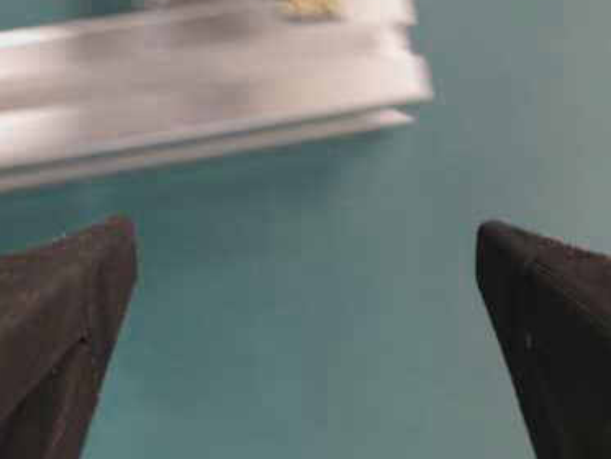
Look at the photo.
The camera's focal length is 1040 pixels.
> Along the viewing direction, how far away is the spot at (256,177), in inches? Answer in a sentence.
The spot at (256,177) is at a depth of 10 inches.
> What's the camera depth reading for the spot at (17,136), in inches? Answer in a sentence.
From the lens, the spot at (17,136) is about 9 inches away.
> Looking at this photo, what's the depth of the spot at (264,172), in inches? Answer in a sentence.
From where the picture was taken, the spot at (264,172) is about 10 inches away.
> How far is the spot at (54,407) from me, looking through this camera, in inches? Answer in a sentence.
From the look of it, the spot at (54,407) is 5 inches from the camera.
